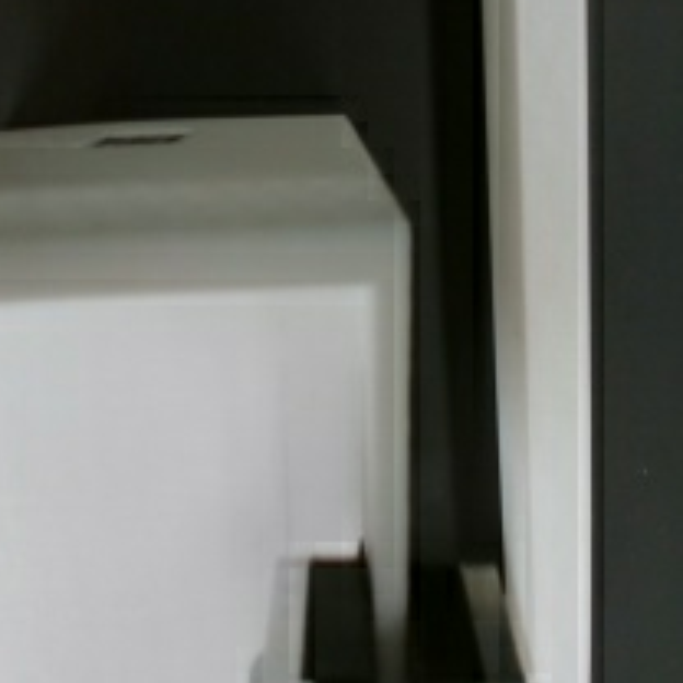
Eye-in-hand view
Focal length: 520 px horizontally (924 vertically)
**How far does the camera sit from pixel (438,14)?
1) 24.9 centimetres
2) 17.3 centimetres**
2) 17.3 centimetres

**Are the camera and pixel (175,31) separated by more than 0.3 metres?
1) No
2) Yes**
1) No

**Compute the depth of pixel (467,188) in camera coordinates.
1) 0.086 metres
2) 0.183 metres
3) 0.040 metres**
2) 0.183 metres

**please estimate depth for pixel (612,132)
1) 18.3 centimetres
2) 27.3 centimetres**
1) 18.3 centimetres

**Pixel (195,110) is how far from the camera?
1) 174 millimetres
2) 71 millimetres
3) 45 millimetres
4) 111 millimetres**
1) 174 millimetres

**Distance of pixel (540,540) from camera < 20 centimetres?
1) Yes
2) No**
1) Yes

